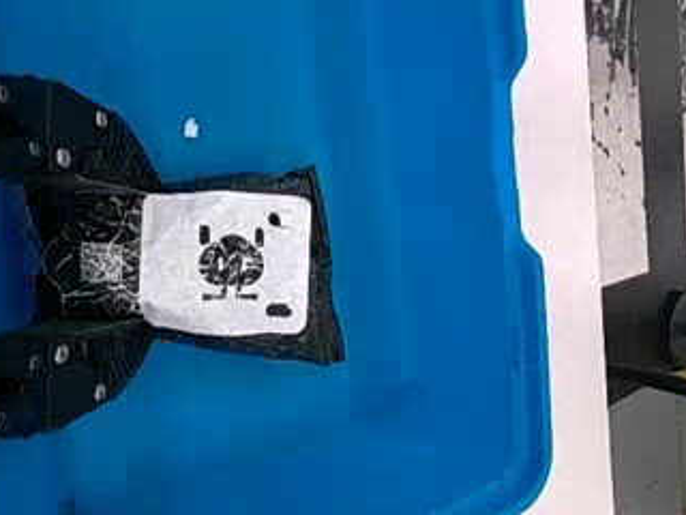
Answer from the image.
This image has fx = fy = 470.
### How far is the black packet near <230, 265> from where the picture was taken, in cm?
19.0 centimetres

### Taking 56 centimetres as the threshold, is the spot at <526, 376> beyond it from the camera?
Nope

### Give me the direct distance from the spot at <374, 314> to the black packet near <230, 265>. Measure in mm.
104 millimetres

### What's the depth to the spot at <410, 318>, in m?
0.264 metres

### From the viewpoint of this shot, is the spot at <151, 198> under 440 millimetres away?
Yep

